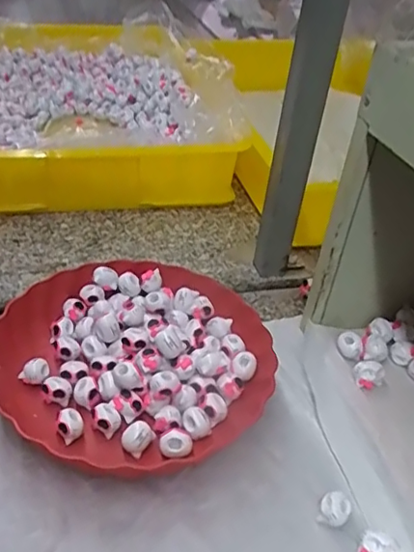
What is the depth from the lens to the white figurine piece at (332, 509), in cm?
40.9
